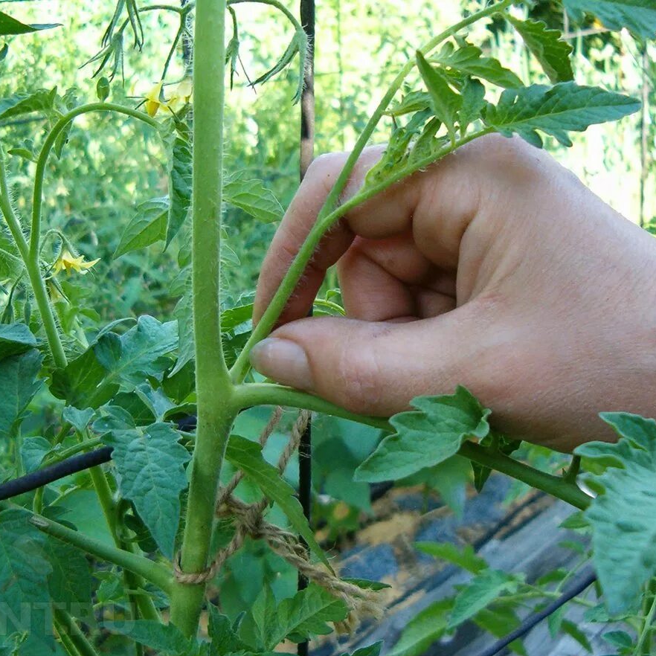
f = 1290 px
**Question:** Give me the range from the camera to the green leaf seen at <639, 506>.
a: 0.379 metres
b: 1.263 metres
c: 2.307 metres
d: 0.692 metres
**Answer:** a

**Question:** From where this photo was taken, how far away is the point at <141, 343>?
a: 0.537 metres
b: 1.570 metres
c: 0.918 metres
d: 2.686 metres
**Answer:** a

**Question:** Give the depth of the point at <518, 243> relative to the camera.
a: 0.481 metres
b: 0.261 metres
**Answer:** a

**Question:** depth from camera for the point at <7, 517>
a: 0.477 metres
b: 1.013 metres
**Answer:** a

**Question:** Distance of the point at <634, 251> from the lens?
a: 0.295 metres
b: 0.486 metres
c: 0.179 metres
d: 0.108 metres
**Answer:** b

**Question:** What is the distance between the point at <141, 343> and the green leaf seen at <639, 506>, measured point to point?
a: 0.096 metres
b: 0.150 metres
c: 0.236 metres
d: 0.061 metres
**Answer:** c

